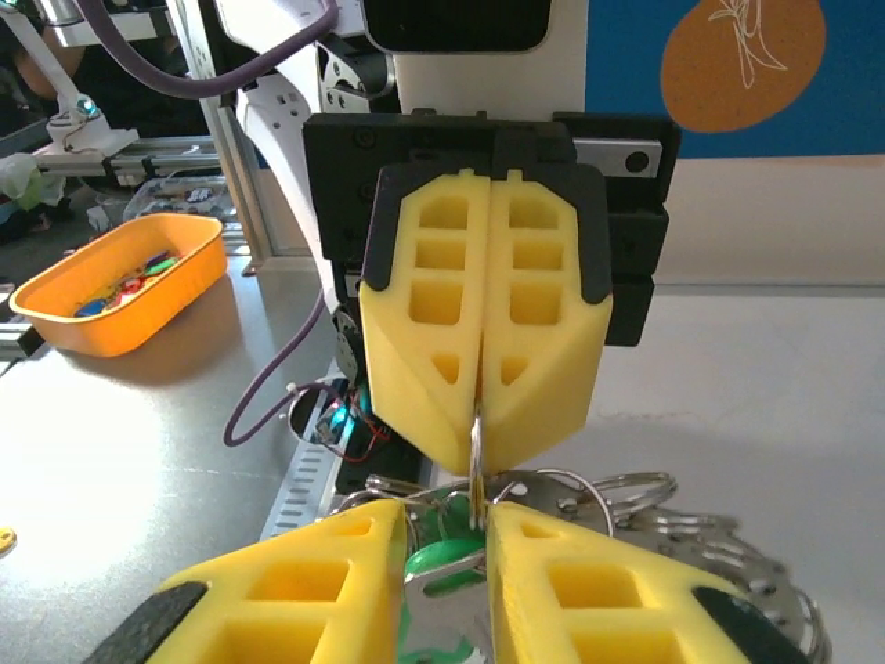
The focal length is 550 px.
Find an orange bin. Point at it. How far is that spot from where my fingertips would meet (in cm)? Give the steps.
Where the fingertips would meet: at (447, 526), depth ≈ 9.4 cm
Orange bin: at (47, 300), depth ≈ 65.7 cm
Forward = object depth − fingertip depth = 65.7 − 9.4 = 56.3 cm
Right of the fingertips ≈ -48.0 cm
Down from the fingertips ≈ -7.2 cm
Total distance = √(forward² + right² + down²) = √(56.3² + (-48.0)² + (-7.2)²) = 74.3 cm
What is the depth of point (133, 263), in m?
0.750
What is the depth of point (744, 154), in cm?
64.0
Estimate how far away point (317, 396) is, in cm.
55.5
